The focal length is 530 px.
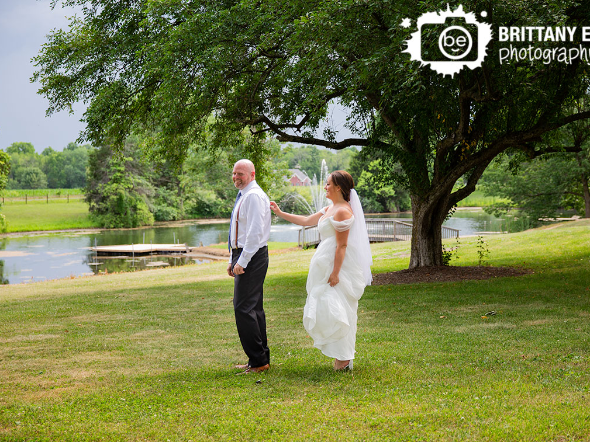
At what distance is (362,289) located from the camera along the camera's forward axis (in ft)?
18.7

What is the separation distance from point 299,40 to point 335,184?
519 centimetres

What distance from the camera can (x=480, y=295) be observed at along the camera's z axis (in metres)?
11.0

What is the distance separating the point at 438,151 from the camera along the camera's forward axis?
42.3ft

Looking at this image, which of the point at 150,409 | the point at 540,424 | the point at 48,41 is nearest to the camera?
the point at 540,424

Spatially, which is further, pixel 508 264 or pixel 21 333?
pixel 508 264

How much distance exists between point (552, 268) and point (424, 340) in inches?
345

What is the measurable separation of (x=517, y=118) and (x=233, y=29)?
7.33 metres

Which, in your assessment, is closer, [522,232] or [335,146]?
[335,146]

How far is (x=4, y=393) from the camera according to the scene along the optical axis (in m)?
5.37

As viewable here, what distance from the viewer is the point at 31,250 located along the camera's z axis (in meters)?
39.4

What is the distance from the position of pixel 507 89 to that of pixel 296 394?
9.61m

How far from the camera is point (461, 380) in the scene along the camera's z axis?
5.13 metres

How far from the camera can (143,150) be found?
1621cm

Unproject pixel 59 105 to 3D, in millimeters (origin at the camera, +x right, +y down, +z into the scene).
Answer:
(-6200, -3048, 14114)

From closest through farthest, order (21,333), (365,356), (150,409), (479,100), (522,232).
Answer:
1. (150,409)
2. (365,356)
3. (21,333)
4. (479,100)
5. (522,232)

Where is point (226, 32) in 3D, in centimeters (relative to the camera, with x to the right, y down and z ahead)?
(-148, -407, 1151)

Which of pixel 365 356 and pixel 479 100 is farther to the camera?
pixel 479 100

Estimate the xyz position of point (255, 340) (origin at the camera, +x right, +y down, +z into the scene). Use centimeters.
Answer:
(-43, 129, 574)

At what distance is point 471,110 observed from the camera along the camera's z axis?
13228 mm

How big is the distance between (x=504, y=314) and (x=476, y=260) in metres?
8.81

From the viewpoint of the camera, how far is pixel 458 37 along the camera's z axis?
9.49m

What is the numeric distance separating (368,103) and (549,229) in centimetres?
1413
